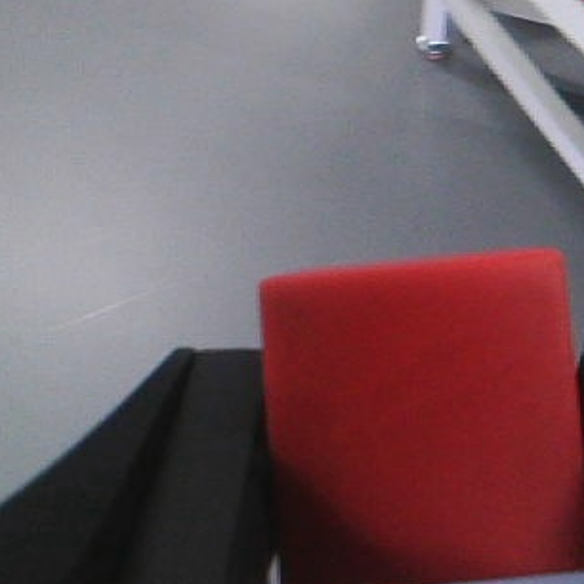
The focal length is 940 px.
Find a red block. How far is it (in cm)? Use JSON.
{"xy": [424, 397], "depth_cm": 11.1}
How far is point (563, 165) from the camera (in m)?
1.57
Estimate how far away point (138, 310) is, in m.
1.30
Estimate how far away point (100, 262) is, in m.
1.35
